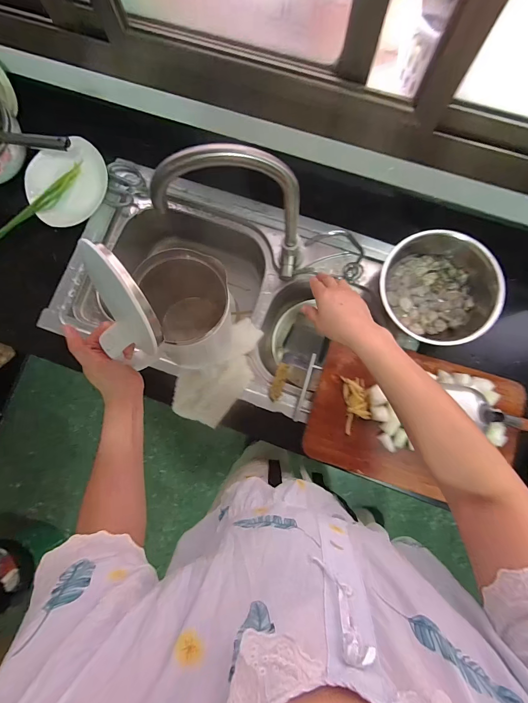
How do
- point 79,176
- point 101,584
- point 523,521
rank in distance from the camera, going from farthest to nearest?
point 79,176 → point 523,521 → point 101,584

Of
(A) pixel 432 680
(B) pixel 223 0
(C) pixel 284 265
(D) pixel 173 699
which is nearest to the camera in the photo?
(D) pixel 173 699

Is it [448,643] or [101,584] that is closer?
[448,643]

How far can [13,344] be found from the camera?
1.407m

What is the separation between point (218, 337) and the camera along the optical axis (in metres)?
0.688

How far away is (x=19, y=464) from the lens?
146.5 centimetres

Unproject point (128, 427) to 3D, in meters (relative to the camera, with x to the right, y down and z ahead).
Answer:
(-0.183, 0.102, 0.436)

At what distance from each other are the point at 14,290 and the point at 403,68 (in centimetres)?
154.6

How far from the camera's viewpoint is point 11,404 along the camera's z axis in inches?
56.07

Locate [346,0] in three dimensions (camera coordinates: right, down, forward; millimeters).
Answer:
(103, -436, 400)

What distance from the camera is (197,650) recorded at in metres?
0.196

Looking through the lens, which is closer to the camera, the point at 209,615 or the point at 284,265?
the point at 209,615

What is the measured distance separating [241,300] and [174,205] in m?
0.292

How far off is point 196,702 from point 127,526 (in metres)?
0.269

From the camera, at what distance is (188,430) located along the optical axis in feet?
4.737

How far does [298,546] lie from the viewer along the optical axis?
0.285 meters

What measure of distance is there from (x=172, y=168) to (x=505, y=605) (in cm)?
58.1

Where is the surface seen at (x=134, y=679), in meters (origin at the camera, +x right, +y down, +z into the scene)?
(-0.073, 0.184, 0.181)

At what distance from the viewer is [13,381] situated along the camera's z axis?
4.806 feet

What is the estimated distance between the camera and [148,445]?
1381mm

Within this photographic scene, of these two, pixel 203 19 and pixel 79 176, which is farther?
pixel 79 176

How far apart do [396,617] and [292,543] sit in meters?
0.091

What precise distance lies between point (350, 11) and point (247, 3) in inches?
5.52
